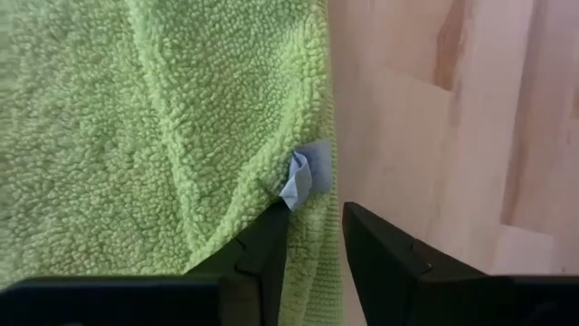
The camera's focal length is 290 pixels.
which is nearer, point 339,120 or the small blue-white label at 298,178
small blue-white label at 298,178
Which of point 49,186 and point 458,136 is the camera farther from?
point 458,136
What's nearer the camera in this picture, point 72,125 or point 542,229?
point 72,125
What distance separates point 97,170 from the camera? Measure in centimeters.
10.0
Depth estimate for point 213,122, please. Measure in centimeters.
10.6
